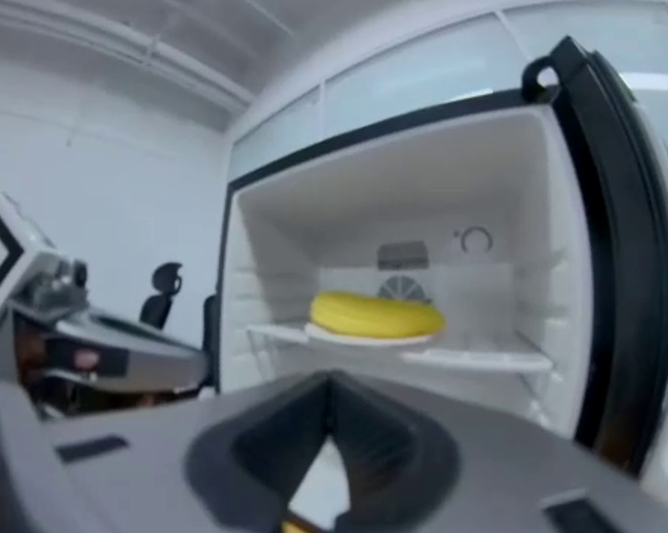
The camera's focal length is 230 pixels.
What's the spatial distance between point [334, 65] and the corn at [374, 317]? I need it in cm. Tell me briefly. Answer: The distance is about 165 centimetres.
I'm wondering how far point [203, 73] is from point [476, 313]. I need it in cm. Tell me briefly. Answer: About 229 centimetres apart.
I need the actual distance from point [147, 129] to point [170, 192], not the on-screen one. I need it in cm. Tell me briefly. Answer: I get 64 centimetres.
